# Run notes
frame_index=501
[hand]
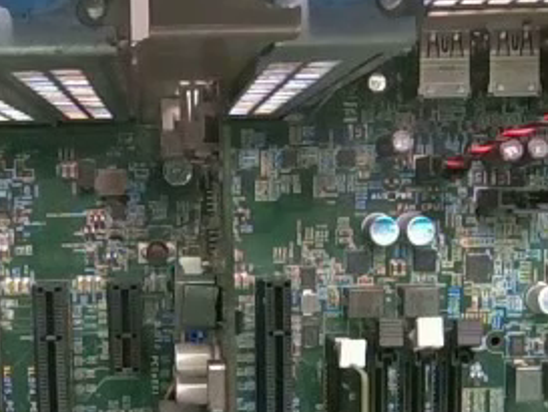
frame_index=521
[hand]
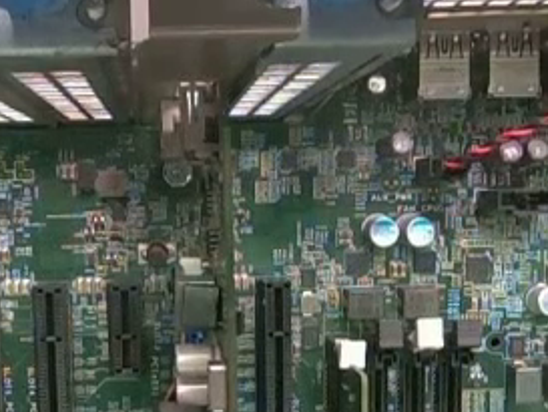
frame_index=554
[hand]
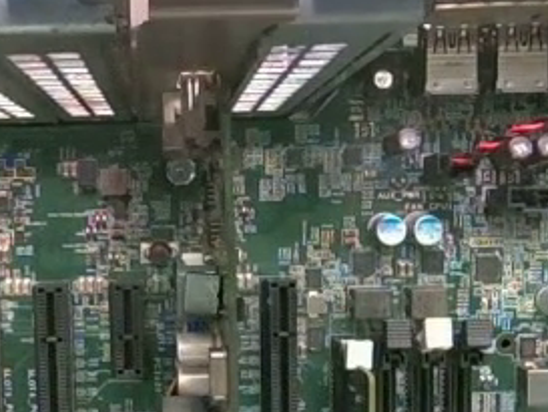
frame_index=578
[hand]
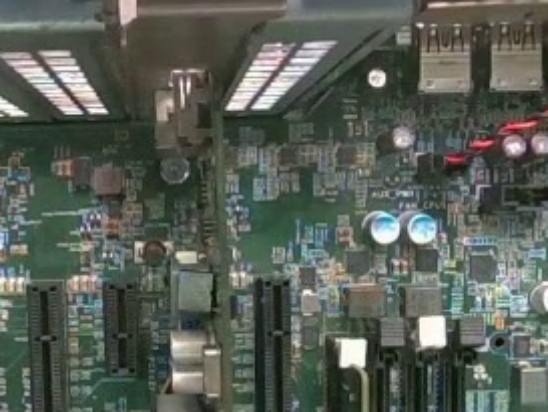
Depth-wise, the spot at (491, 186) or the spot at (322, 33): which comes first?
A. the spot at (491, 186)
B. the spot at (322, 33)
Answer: B
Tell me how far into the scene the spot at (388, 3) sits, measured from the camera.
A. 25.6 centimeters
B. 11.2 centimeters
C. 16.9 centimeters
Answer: B
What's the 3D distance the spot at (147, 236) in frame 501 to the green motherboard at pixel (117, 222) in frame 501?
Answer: 0.9 centimeters
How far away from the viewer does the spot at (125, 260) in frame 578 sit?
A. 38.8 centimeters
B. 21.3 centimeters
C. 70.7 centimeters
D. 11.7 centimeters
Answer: B
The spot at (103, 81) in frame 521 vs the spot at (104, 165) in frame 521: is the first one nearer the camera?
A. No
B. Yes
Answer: B
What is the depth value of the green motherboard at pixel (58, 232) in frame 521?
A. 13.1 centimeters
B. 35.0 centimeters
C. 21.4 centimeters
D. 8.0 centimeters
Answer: C
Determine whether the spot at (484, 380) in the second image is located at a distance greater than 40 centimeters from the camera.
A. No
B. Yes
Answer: A
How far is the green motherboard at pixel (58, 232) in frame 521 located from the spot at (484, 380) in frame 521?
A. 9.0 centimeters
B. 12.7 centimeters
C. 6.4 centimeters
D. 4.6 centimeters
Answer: B
